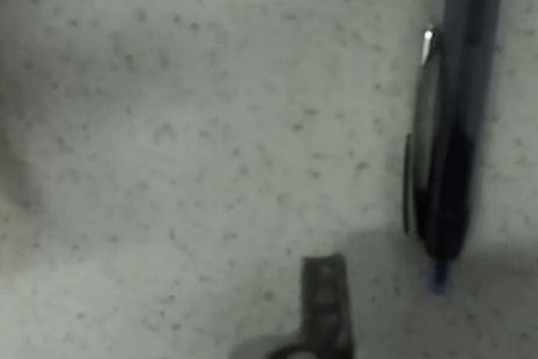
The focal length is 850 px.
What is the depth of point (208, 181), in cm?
18.4
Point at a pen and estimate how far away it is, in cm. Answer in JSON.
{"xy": [471, 24], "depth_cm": 16.1}
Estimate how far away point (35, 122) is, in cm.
18.0
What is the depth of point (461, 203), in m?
0.180
